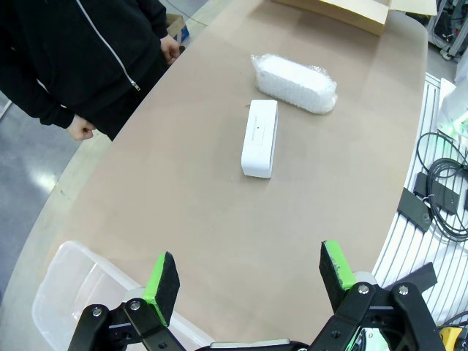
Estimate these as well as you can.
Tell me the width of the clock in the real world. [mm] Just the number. 52
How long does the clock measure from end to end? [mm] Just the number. 140
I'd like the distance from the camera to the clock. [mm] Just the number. 438
